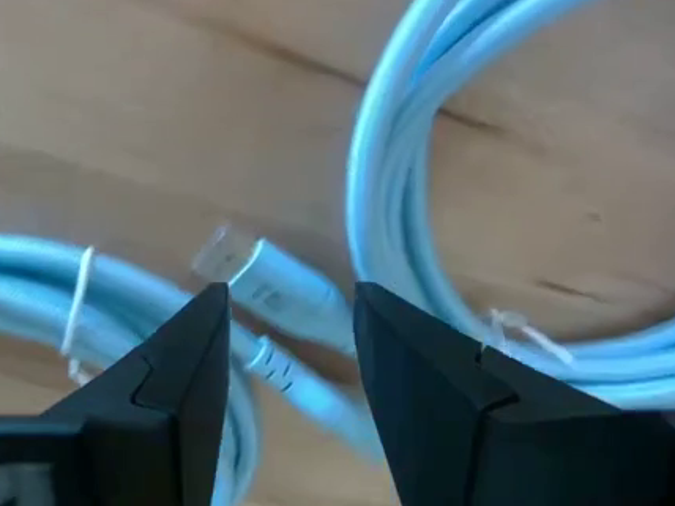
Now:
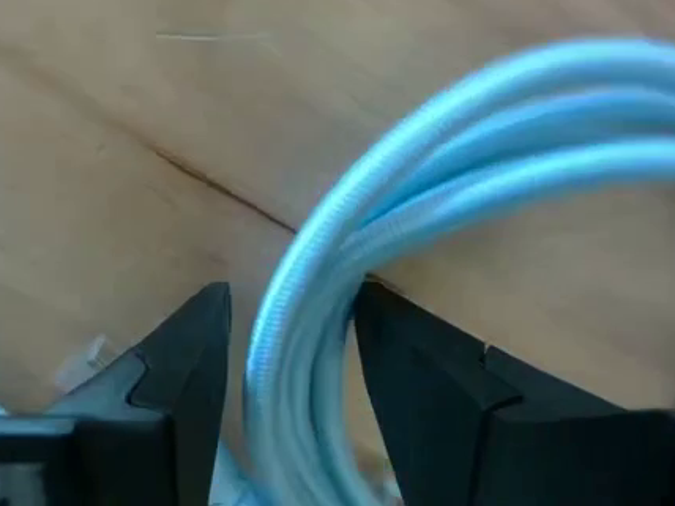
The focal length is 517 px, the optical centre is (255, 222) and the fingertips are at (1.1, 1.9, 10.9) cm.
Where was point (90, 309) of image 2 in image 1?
[226, 194]
